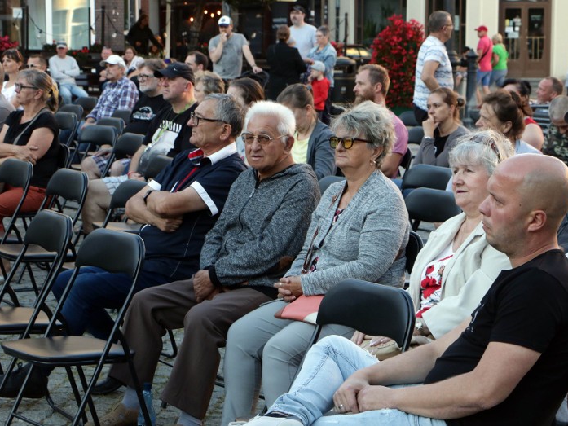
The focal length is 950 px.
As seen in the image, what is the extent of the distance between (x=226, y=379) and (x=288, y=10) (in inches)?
842

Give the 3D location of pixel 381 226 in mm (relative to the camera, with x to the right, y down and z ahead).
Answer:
(445, 63, 4323)

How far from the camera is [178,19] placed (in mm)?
34457

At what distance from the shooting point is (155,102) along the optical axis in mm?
9830

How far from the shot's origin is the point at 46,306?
489 centimetres

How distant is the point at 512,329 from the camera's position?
2.78m

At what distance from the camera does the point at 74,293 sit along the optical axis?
199 inches

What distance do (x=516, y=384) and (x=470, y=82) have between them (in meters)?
14.7

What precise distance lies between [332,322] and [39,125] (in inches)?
185

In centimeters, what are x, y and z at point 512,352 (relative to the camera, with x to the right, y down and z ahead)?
(67, 41, 277)

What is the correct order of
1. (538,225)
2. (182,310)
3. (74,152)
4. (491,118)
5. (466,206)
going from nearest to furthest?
(538,225), (466,206), (182,310), (491,118), (74,152)

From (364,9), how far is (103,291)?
2976cm

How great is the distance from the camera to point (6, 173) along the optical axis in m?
7.25

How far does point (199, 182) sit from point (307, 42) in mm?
11681

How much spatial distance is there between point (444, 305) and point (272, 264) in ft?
4.14

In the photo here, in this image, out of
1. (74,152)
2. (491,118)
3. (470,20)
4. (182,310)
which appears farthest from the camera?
(470,20)

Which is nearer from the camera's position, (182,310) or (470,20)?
(182,310)

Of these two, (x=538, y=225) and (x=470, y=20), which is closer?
(x=538, y=225)

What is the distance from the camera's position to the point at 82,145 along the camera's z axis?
1143 cm

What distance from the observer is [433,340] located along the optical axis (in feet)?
11.9

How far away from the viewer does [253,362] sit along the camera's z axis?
4275 mm

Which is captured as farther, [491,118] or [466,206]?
[491,118]

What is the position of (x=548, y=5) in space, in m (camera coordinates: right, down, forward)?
(8.69, -6.82, 31.10)
